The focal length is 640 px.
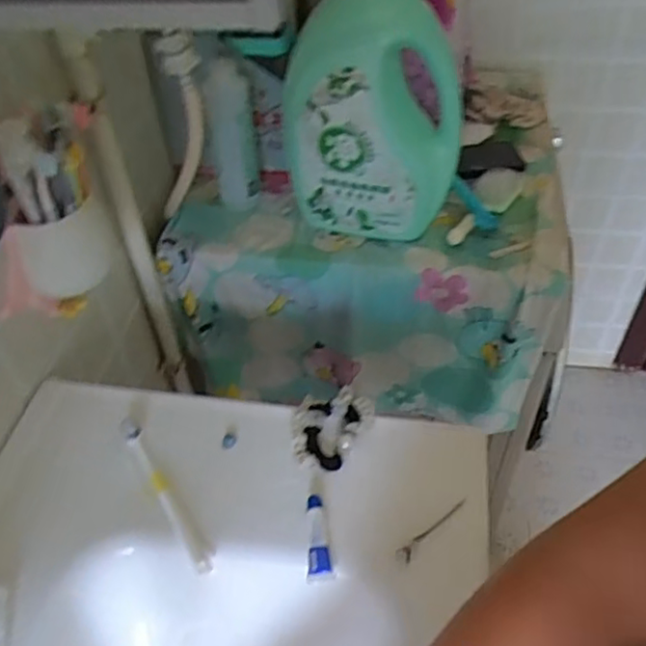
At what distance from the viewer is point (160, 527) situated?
0.577 metres

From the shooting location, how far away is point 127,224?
0.825 meters

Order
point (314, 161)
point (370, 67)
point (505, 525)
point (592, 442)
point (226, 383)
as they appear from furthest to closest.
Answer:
1. point (592, 442)
2. point (505, 525)
3. point (226, 383)
4. point (314, 161)
5. point (370, 67)

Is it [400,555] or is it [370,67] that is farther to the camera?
[370,67]

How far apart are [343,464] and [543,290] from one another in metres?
0.387

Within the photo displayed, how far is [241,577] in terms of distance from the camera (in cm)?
57.0

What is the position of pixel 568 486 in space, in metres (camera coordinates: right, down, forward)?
(0.578, 0.385, 1.506)

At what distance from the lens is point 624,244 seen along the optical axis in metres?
1.488

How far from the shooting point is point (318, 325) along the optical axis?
3.064 ft

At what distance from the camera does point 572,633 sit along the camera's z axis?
12.72 inches

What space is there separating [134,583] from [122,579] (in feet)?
0.035

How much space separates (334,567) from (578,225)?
46.61 inches

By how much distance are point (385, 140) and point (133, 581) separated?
0.558 meters

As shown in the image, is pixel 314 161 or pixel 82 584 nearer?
pixel 82 584

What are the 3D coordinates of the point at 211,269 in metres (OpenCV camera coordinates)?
(-0.155, -0.075, 0.890)

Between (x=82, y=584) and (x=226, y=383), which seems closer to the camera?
(x=82, y=584)

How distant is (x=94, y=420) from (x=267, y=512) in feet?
0.693

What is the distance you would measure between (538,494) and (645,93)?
871 mm

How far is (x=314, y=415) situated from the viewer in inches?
25.06

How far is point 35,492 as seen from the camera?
23.59 inches

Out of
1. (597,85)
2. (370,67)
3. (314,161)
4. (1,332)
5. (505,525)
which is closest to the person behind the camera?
(1,332)

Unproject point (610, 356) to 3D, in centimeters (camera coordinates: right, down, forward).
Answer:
(79.0, 9.1, 175.4)
